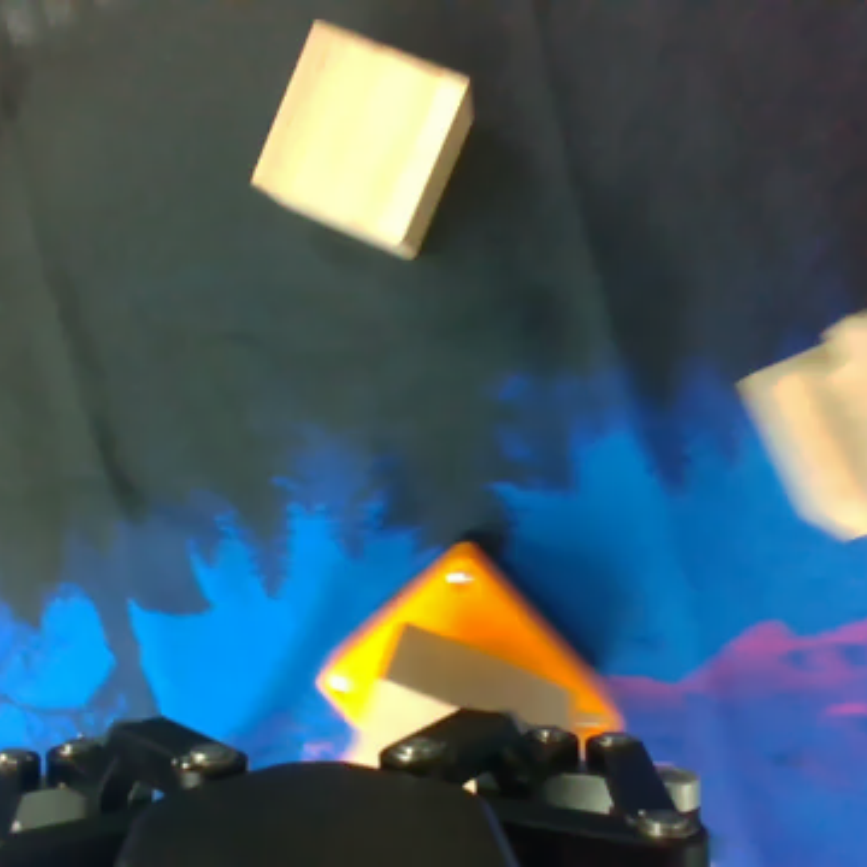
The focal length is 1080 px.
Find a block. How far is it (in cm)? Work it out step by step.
Location: (376, 116)
Edges: (331, 226), (401, 51)
Span in the image = √((401 − 331)² + (226 − 51)²) = 188 px
Actual span ≈ 6.0 cm
Depth = focal length × actual span / span in the image = 1080 × 6.0 / 188 = 34.5 cm
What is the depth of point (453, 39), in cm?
40.7
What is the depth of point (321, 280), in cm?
41.5
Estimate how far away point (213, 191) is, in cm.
41.9
